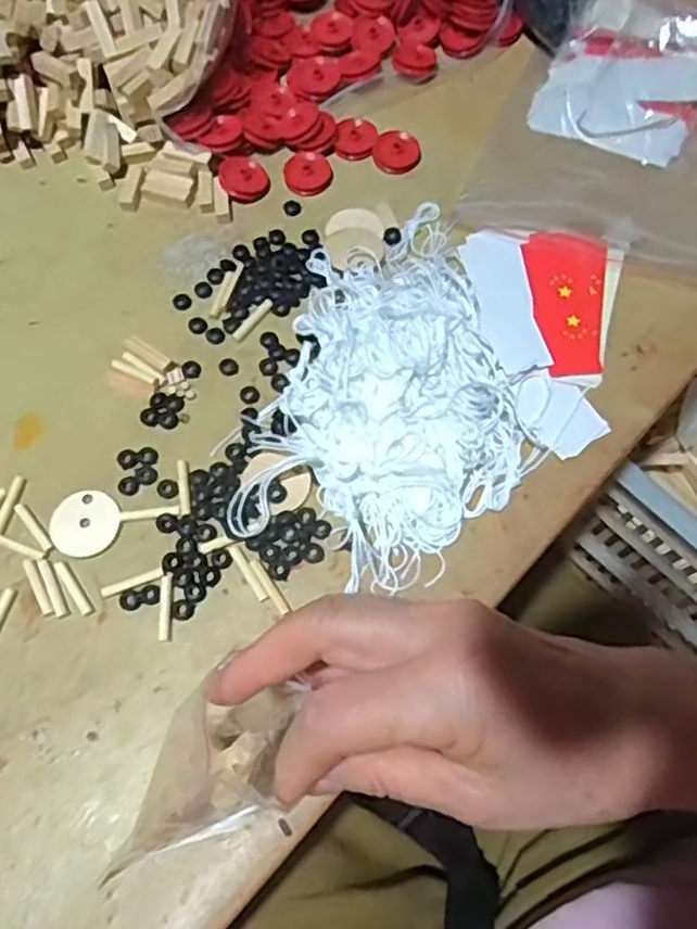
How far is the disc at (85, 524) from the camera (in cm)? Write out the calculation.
Edges: (48, 525), (121, 524)
Physical span ~ 3.6 cm
Span in the image = sqrt((121 - 48)**2 + (525 - 524)**2) = 73 px
Focal length ~ 700 px
Depth = focal length * physical span / span in the image = 700 * 3.6 / 73 = 34.5 cm
